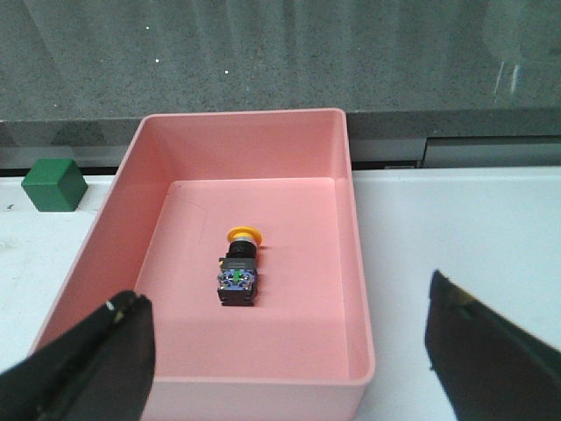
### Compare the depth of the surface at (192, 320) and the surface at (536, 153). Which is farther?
the surface at (536, 153)

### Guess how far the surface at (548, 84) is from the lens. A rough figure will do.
approximately 53 cm

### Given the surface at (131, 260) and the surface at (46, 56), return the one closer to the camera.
the surface at (131, 260)

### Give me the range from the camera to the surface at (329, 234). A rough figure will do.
approximately 49 cm

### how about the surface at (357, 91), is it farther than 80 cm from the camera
nope

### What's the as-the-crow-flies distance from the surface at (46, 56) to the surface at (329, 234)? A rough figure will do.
approximately 52 cm

